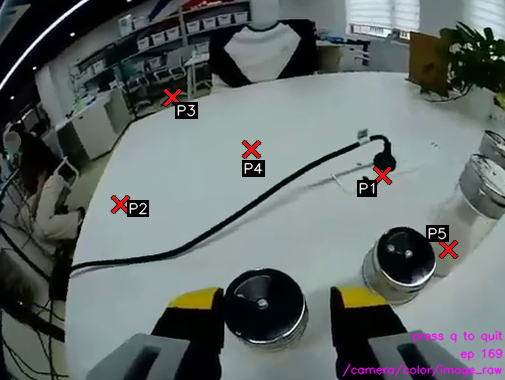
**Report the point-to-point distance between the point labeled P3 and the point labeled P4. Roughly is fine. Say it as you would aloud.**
Three thousand eight hundred sixty millimetres.

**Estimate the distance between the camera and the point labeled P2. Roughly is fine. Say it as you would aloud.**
Three hundred twenty-two millimetres.

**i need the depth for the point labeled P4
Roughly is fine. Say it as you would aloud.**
Three hundred sixty-six millimetres.

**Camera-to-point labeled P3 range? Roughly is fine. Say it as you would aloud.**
Three thousand five hundred millimetres.

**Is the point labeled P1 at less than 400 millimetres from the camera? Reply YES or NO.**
YES.

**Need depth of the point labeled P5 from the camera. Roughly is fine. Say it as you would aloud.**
One hundred fifty-six millimetres.

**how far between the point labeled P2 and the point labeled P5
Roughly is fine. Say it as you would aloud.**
Four hundred eighty-nine millimetres.

